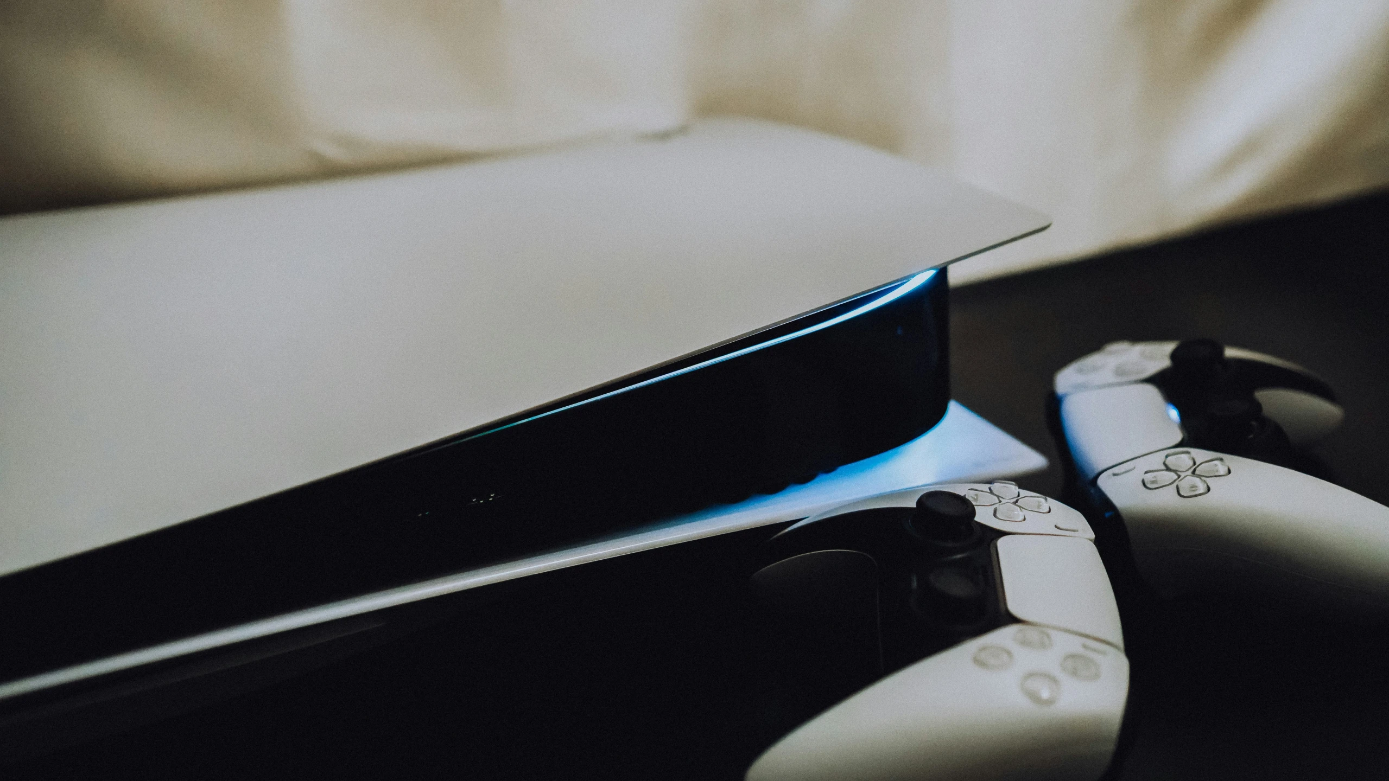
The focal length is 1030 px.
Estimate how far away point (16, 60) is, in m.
0.376
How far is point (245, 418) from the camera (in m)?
0.241
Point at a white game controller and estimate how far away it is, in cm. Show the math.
Position in the image: (1207, 372)
Edge pixels: (1069, 364), (1343, 411)
Size in pixels = √((1343 − 1069)² + (411 − 364)²) = 278 px
Real size ≈ 9.7 cm
Depth = focal length × real size / size in pixels = 1030 × 9.7 / 278 = 35.9 cm
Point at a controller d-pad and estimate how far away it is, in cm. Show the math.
Position in the image: (1185, 473)
Edge pixels: (1143, 478), (1229, 471)
Size in pixels = √((1229 − 1143)² + (478 − 471)²) = 86 px
Real size ≈ 2.5 cm
Depth = focal length × real size / size in pixels = 1030 × 2.5 / 86 = 29.9 cm
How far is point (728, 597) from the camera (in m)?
0.300
